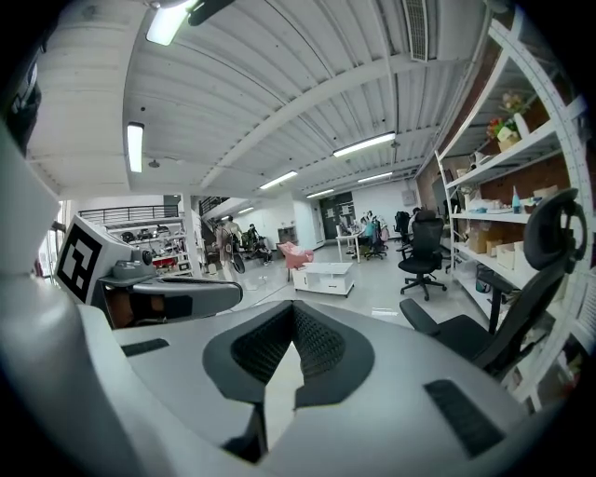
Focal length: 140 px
How far back from the lens is the low white cabinet near (322,276) (centimeters)? Number only.

221

What's the depth of the surface at (260,265) in this frame (centimeters)? Number only.

517

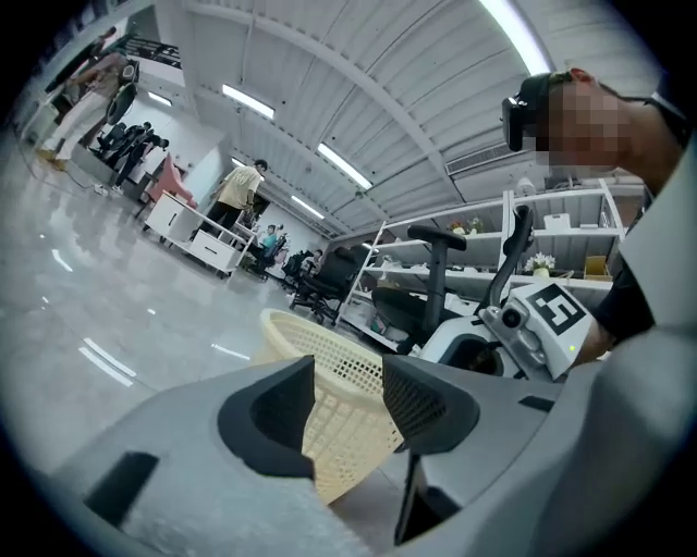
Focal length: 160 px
How far back from the lens is the surface at (402,354) (centimeters)? Number only.

73

What's the depth of the surface at (352,165) in this frame (centimeters)? Number only.

265

